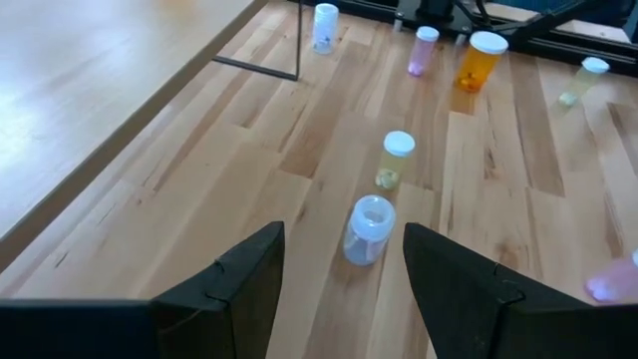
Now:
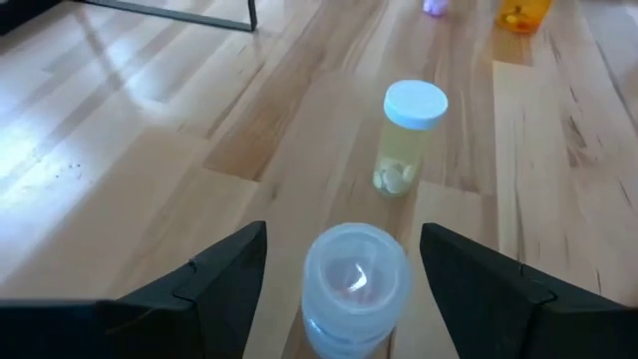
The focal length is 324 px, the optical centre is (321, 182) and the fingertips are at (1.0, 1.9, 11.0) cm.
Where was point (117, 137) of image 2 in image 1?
[225, 148]
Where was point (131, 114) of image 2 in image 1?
[230, 134]
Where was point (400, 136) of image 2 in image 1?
[391, 158]
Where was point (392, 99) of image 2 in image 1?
[387, 140]
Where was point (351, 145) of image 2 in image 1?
[362, 160]
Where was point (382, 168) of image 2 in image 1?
[380, 174]
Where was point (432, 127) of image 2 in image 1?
[408, 155]
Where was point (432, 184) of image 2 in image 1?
[407, 184]
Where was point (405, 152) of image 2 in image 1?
[393, 166]
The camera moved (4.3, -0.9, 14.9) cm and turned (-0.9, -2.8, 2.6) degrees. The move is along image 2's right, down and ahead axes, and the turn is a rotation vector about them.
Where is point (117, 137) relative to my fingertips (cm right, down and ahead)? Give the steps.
Match in image 1: (225, 148)
Lens distortion: small
Without the rotation = (225, 148) rotated by (0.9, 2.8, -2.6) degrees = (240, 147)
Shift in x = 240 - 117 = 123 px
Pixels from centre = 240 - 321 = -81 px
Depth = (focal length * move right - pixels from centre * move ahead) / shift = (324 * 4.3 - (-81) * 14.9) / 123 = (1393.2 - (-1206.9)) / 123 = 2600.1 / 123 = 21.1 cm
Right of the camera = (x - centre x) * depth / focal length = (117 - 321) * 21.1 / 324 = -13.3 cm
Down from the camera = (y - centre y) * depth / focal length = (137 - 182) * 21.1 / 324 = -2.9 cm
Offset = (right, down, depth) - fingertips = (-13.3, -2.9, 21.1) - (1.0, 1.9, 11.0) = (-14.3, -4.8, 10.1) cm
Between the fingers? no
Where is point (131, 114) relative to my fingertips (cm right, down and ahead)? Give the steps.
Match in image 1: (230, 134)
Lens distortion: small
Without the rotation = (230, 134) rotated by (0.9, 2.8, -2.6) degrees = (245, 133)
Shift in x = 245 - 131 = 114 px
Pixels from centre = 245 - 321 = -76 px
Depth = (focal length * move right - pixels from centre * move ahead) / shift = (324 * 4.3 - (-76) * 14.9) / 114 = (1393.2 - (-1132.4)) / 114 = 2525.6 / 114 = 22.2 cm
Right of the camera: about -13.2 cm
Down from the camera: about -4.7 cm
Offset = (right, down, depth) - fingertips = (-13.2, -4.7, 22.2) - (1.0, 1.9, 11.0) = (-14.2, -6.6, 11.2) cm
Between the fingers? no
